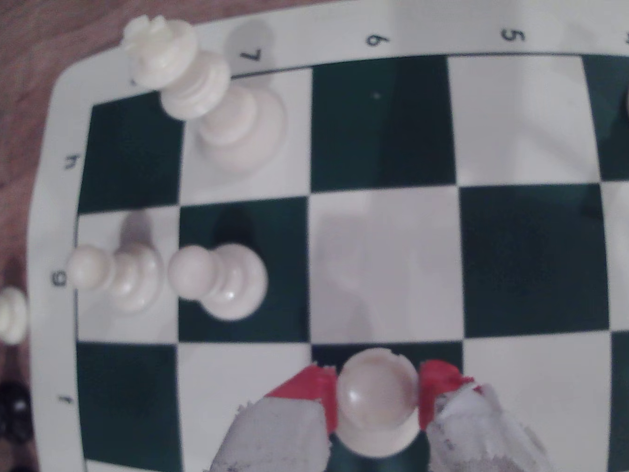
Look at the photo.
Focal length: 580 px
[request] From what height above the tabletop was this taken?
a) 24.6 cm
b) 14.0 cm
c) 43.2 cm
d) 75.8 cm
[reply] b
